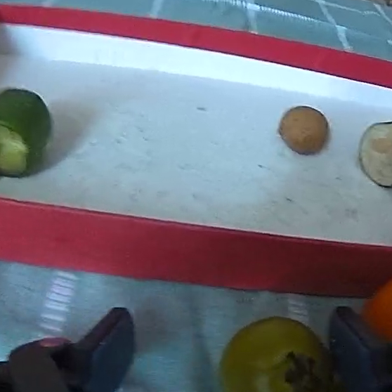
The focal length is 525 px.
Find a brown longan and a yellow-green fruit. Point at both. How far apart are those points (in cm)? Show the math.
Brown longan: pixel (302, 128), depth: about 27.4 cm
Yellow-green fruit: pixel (275, 371), depth: about 13.3 cm
Difference in the image plane: about 8.5 cm
Depth difference = 27.4 - 13.3 = 14.1 cm
Total distance = sqrt(difference in the image plane^2 + depth difference^2) = sqrt(8.5^2 + 14.1^2) = 16.5 cm
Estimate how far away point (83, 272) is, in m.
0.19
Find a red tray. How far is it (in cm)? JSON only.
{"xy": [175, 244], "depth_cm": 17.6}
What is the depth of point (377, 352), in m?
0.10
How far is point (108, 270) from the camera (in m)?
0.18
